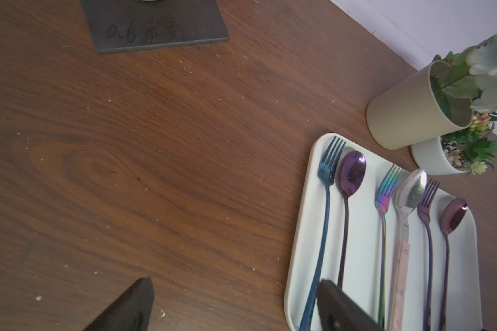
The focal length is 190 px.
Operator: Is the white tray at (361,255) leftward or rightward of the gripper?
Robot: Right, I think.
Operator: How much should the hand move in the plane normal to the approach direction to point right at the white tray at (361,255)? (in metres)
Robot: It's 0.168 metres to the right and 0.118 metres down.
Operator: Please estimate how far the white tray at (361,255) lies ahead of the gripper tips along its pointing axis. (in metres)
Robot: About 0.115 metres.
